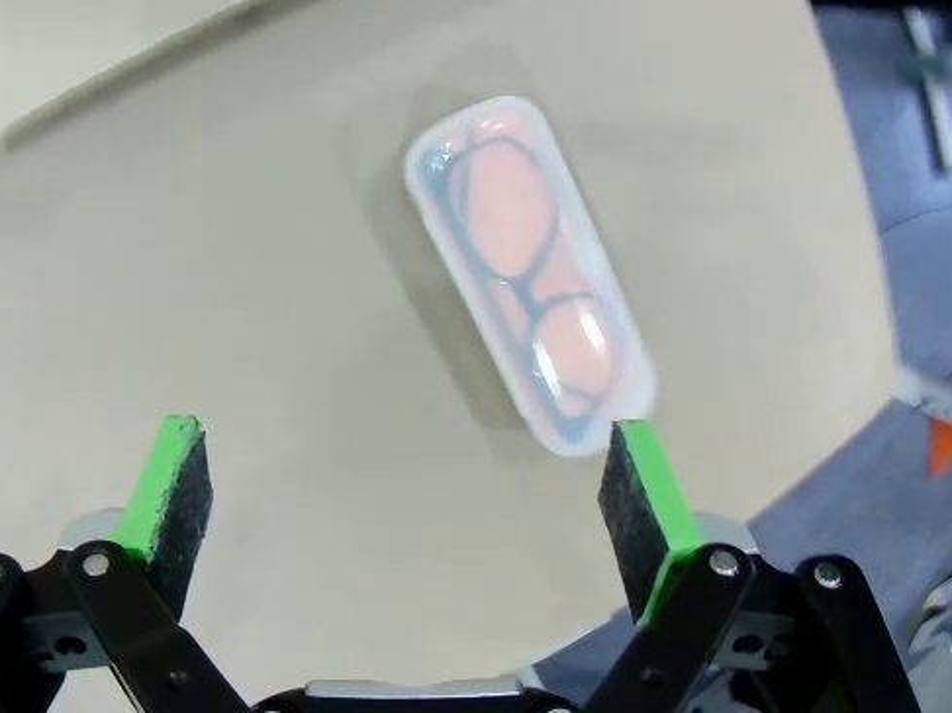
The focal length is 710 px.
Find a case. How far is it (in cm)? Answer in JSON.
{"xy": [529, 273], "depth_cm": 30.7}
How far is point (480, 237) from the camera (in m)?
0.299
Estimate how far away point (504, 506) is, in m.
0.329
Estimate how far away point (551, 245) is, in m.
0.306
